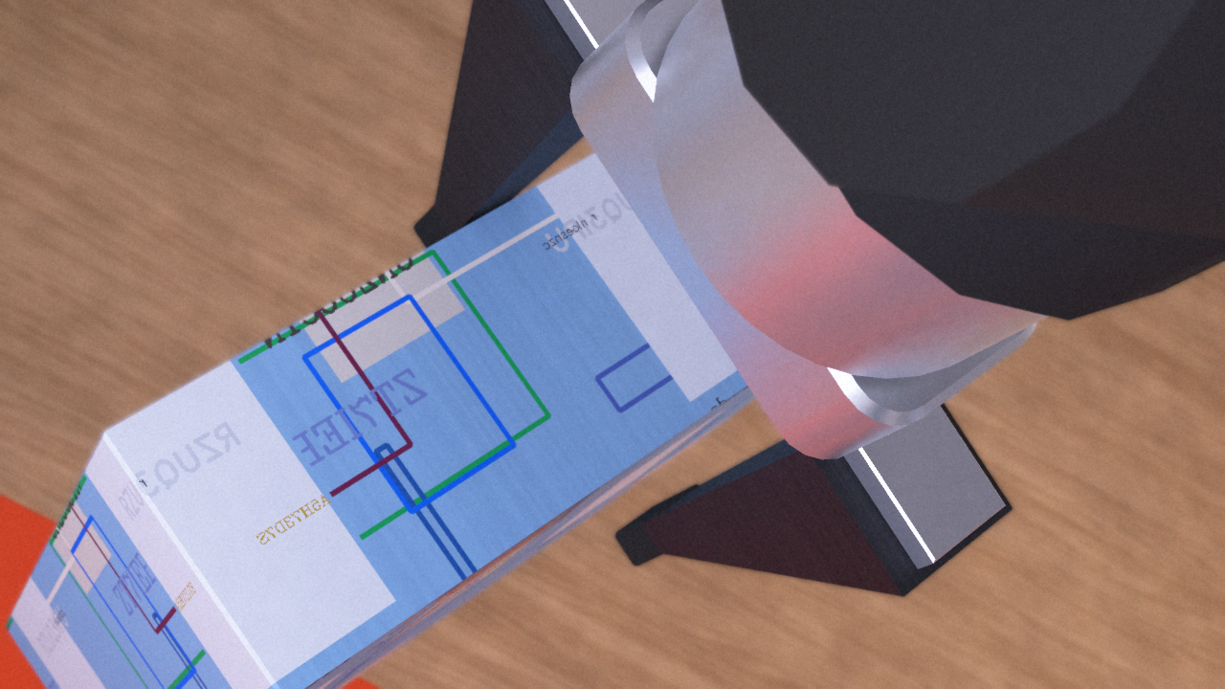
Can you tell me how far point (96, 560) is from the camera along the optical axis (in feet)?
1.376

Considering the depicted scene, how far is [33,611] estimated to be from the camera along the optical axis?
0.477 m

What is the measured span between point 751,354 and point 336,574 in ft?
0.316

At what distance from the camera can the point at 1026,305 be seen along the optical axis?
285 mm

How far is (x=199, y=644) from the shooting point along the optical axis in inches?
15.54

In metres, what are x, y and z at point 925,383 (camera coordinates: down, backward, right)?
(0.006, -0.334, 0.051)

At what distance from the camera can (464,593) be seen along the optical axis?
1.575 ft

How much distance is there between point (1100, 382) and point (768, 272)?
2103 millimetres

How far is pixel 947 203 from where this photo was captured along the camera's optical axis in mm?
267

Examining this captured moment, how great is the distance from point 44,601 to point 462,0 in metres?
1.789

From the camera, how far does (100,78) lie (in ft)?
6.334

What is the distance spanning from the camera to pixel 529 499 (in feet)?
1.335

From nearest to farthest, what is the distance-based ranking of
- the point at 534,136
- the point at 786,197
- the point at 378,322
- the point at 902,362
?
1. the point at 786,197
2. the point at 902,362
3. the point at 534,136
4. the point at 378,322

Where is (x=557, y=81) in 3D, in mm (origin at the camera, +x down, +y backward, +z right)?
(-47, -363, -10)

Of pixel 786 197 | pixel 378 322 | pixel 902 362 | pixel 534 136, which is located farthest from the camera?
pixel 378 322

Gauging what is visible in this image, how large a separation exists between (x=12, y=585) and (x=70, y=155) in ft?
4.052

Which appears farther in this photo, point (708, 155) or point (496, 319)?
point (496, 319)

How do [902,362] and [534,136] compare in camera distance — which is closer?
[902,362]

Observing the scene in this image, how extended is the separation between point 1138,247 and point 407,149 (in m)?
1.822

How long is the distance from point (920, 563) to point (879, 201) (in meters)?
0.105

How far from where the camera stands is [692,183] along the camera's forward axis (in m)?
0.312

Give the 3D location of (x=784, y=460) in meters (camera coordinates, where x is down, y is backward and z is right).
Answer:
(0.021, -0.368, 0.031)
